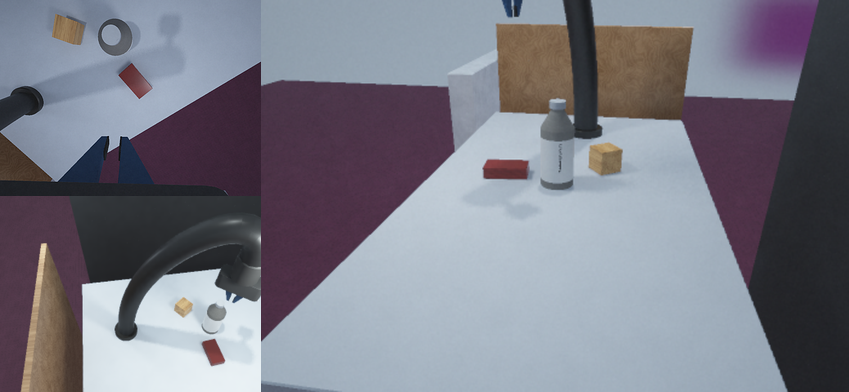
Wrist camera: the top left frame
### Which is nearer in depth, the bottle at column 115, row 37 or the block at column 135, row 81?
Going with the bottle.

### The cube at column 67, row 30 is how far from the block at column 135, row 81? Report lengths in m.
0.20 m or so.

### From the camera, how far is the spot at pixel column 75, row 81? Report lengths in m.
That's 0.42 m.

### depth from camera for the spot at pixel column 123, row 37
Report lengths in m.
Maybe 0.25 m.

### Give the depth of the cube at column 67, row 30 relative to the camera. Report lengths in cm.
The cube at column 67, row 30 sits about 33 cm away.

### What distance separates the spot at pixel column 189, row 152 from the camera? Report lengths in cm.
About 150 cm.

